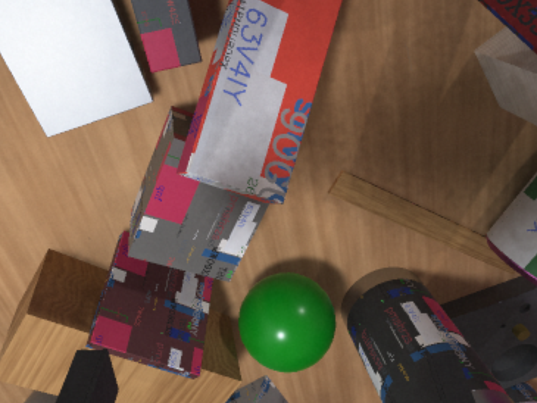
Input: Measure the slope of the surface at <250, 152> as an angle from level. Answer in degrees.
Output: 28
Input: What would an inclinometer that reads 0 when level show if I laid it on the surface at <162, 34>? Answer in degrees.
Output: 0
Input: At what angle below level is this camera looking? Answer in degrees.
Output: 59
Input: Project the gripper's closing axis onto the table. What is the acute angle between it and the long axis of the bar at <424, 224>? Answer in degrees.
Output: 29
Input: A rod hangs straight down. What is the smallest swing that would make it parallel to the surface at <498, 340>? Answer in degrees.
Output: 90
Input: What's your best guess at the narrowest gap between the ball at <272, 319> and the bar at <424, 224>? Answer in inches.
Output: 2.3
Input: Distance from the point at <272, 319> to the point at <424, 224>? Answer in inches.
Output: 5.3
